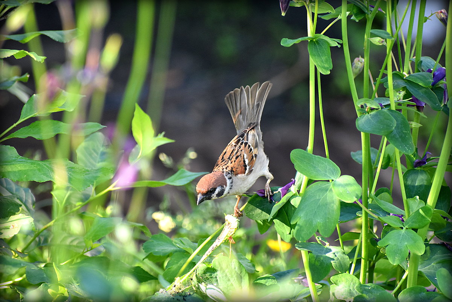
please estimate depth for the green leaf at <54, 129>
400 mm
